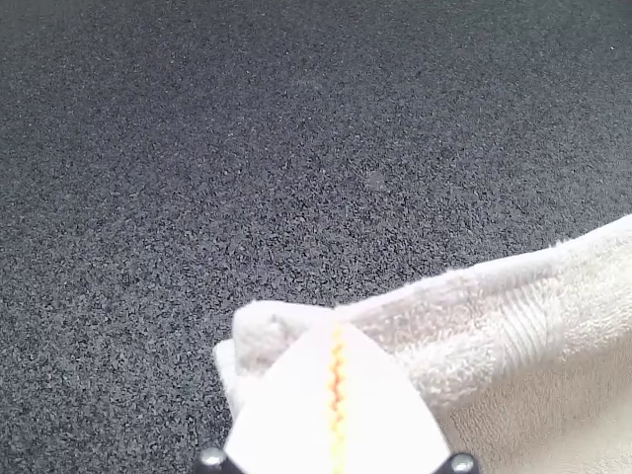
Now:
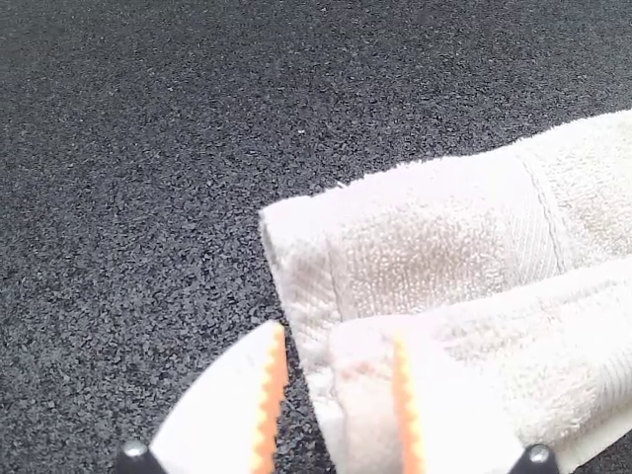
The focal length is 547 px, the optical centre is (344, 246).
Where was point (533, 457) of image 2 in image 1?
on the gripper
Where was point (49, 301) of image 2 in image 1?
[65, 443]
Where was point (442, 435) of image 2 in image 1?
out of view
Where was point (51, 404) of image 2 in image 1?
out of view
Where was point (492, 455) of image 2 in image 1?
out of view
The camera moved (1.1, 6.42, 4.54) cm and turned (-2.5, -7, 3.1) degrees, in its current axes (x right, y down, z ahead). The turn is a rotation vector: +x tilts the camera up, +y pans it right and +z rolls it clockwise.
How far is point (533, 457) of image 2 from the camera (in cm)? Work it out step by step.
Same point in image 1: it moves with the camera, so can't triangulate
Estimated depth ≈ 8.4 cm
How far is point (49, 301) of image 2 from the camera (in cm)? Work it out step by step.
Same point in image 1: (65, 443)
Lens distortion: too large to triangulate
Estimated depth ≈ 16.6 cm
